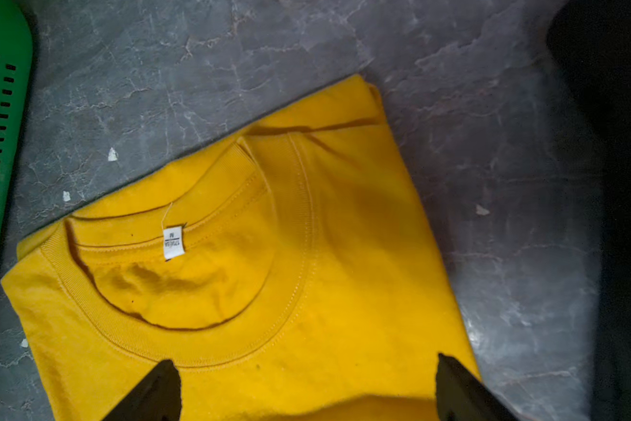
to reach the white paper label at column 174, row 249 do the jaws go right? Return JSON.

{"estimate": false}

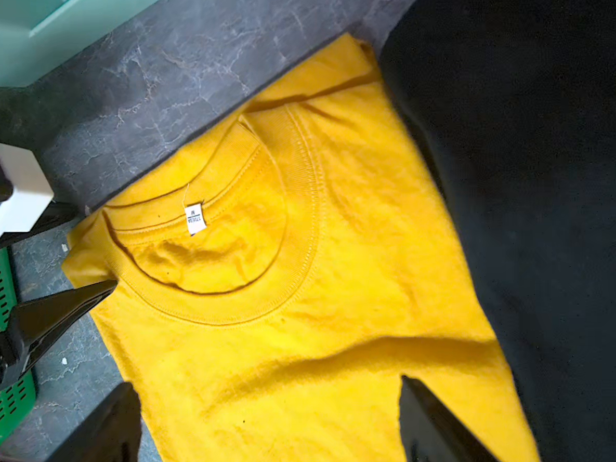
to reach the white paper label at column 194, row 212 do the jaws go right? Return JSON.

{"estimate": false}

